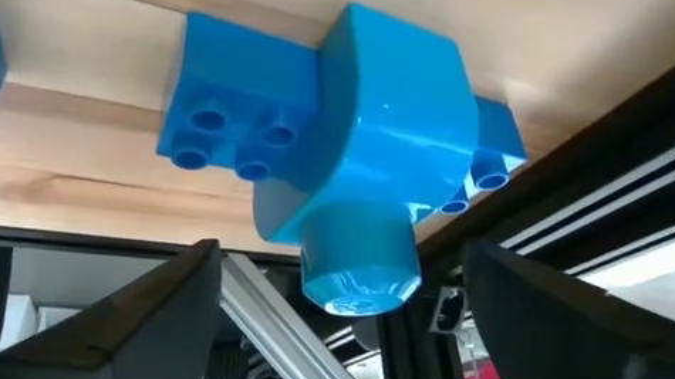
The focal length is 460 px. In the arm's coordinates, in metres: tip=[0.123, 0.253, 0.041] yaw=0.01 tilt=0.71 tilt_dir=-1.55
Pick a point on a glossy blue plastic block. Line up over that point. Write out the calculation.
Glossy blue plastic block: pixel (374, 155)
Going straight down, the gripper lands at: (350, 256)
Offset right in the image ≈ 0.003 m
Offset up in the image ≈ 0.025 m
Image right, in the arm's axes = (cos(yaw), sin(yaw)) = (cos(0.01), sin(0.01)) = (1.000, 0.010)
Image up, in the arm's axes = (-sin(yaw), cos(yaw)) = (-0.010, 1.000)
Move = offset right × image right + offset up × image up = 0.003 × (1.000, 0.010) + 0.025 × (-0.010, 1.000) = (0.003, 0.025) m
New position = tip + move = (0.123, 0.253) + (0.003, 0.025) = (0.126, 0.278) m
Length of the move = √(0.003² + 0.025²) = 0.025 m
Lined up before moving (within 0.02 m)? 0.025 ≥ 0.02, so no
